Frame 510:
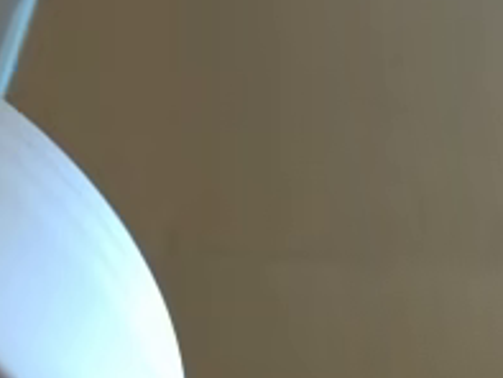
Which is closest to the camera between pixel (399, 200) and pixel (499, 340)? Pixel (399, 200).
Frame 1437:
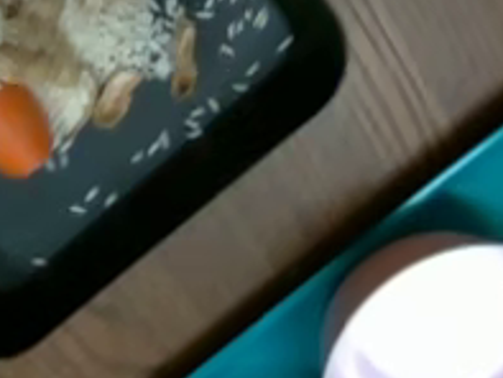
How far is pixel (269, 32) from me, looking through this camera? Roughly 325 millimeters.
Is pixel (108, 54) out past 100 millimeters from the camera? Yes.
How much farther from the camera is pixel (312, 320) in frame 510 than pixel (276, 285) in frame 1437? 531 millimeters.
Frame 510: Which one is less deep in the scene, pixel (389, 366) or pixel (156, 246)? Pixel (156, 246).
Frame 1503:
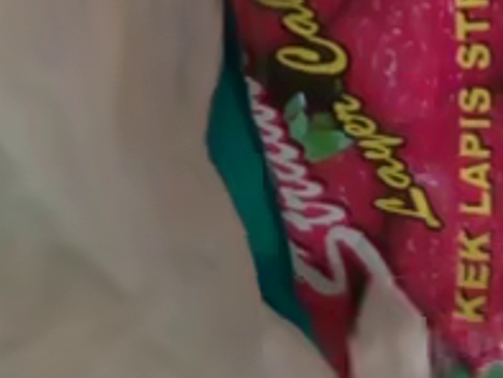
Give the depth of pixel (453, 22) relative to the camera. Roughly 89 millimeters.
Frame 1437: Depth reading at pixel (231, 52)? Roughly 325 millimeters.
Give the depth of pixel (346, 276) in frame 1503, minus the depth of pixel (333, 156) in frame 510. -610 millimeters.
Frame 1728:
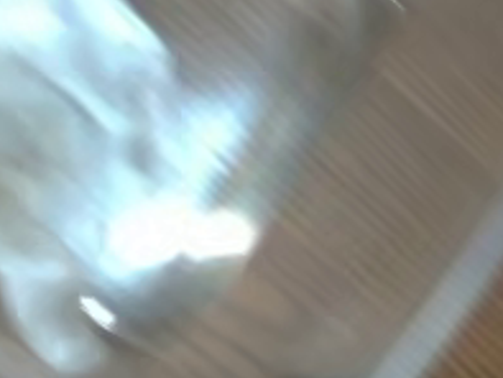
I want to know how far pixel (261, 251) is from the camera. Roughly 306 millimeters.
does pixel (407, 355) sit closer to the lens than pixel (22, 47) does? No.
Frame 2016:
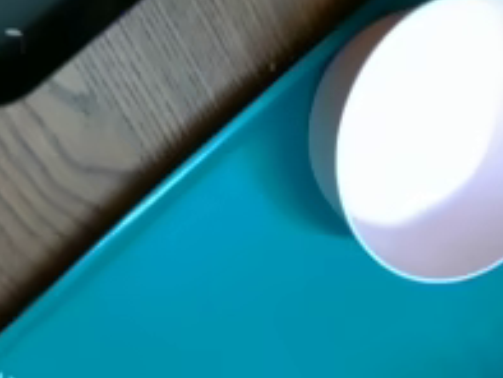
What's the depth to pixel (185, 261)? Roughly 355 millimeters.
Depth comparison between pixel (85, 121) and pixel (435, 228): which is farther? Pixel (435, 228).
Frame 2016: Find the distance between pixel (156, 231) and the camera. Roughly 345 millimeters.
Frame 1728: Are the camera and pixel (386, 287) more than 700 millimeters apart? No.
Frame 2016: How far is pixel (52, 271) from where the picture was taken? Roughly 332 millimeters.
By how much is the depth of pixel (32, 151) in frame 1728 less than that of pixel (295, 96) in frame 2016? 91 millimeters.
